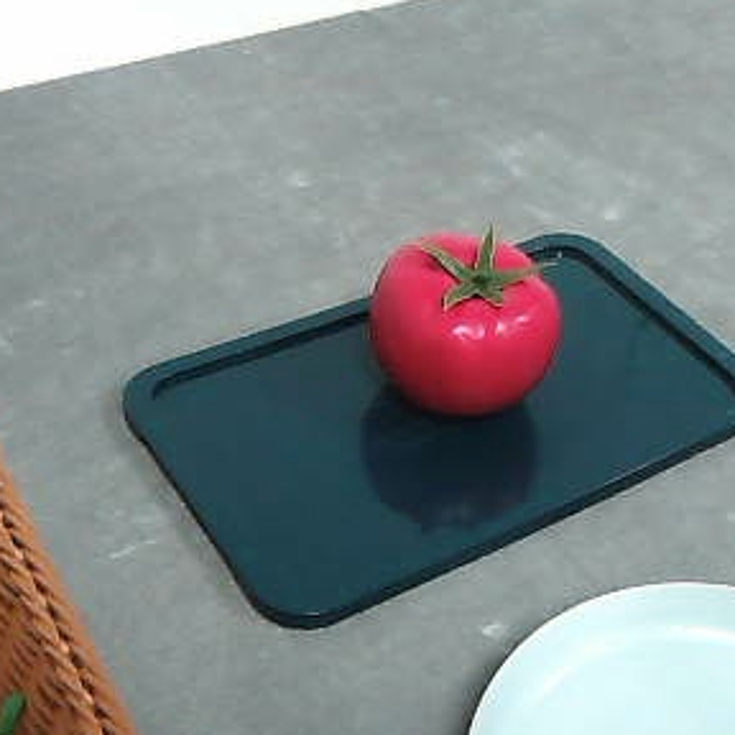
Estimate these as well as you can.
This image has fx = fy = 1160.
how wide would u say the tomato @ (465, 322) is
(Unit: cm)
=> 8.1 cm
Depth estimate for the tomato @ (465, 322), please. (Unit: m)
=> 0.480 m
